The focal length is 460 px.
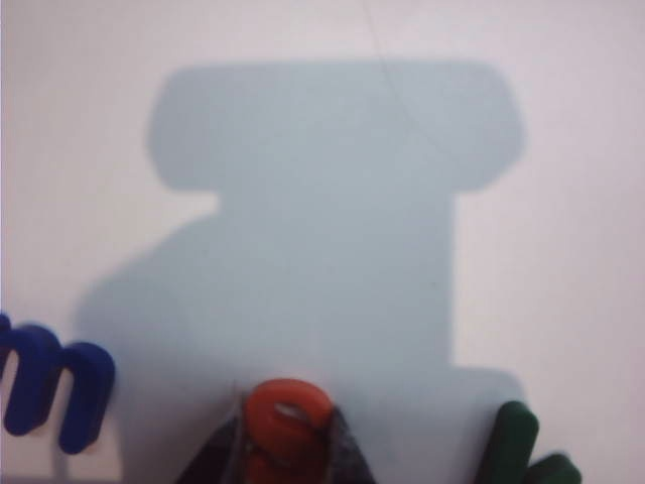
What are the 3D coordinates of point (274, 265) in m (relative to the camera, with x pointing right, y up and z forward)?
(-0.011, -0.005, 0.098)

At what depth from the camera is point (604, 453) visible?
0.10 meters

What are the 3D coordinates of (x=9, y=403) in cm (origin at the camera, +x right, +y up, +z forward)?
(-6.9, -3.5, 9.9)

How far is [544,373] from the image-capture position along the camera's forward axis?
0.312 feet

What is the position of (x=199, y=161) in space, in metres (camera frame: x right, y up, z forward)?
(-0.028, 0.017, 0.098)

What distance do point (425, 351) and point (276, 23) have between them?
0.247ft

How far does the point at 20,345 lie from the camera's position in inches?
3.88

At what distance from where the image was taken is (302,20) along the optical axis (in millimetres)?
95

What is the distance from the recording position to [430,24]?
94 millimetres

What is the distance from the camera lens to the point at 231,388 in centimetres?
9.9

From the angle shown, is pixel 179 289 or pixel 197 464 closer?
pixel 197 464

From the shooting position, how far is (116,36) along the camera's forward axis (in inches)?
3.87

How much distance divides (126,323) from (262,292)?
3.1cm

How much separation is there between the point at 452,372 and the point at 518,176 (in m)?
0.04

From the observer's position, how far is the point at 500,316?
9.5cm

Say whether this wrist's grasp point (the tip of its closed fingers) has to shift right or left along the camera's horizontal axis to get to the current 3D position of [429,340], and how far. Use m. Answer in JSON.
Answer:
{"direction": "right", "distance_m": 0.030}

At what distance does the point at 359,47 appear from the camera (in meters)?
0.10

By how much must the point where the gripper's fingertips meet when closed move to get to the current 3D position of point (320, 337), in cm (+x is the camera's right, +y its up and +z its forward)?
(0.7, 1.6, 0.2)

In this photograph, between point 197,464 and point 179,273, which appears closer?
point 197,464

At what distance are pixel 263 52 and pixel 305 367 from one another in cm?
6.7

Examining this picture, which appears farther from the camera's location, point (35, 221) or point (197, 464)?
point (35, 221)

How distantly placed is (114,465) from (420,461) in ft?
0.22

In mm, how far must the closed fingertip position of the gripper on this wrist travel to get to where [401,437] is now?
25
